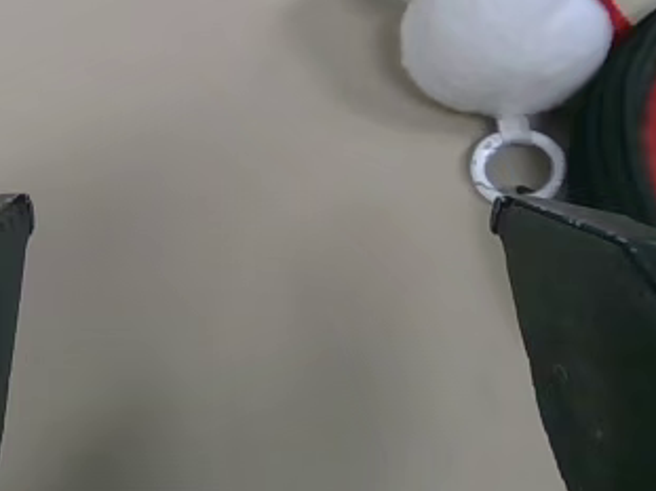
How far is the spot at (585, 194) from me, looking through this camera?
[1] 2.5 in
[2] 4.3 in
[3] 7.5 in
[3]
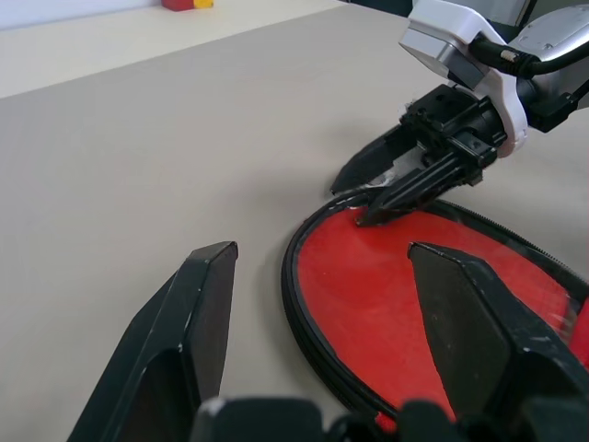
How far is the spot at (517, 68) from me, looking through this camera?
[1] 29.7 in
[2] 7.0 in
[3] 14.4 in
[2]
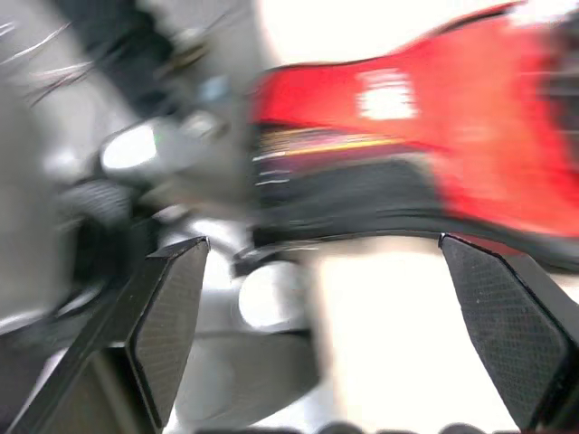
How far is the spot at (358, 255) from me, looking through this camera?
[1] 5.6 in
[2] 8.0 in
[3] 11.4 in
[2]
